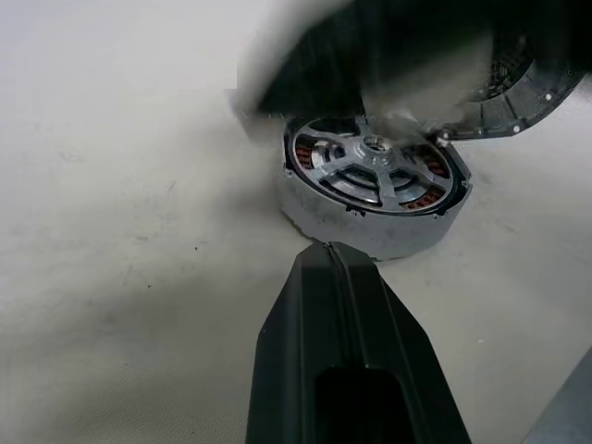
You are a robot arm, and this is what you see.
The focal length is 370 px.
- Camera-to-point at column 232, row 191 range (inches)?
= 7.2
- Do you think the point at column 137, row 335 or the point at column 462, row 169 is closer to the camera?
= point at column 137, row 335
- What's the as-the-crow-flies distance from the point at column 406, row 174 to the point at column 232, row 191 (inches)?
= 3.3
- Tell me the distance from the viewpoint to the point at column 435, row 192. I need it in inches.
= 6.3
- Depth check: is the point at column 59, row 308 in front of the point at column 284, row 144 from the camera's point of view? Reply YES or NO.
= YES
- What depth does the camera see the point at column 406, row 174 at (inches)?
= 6.5
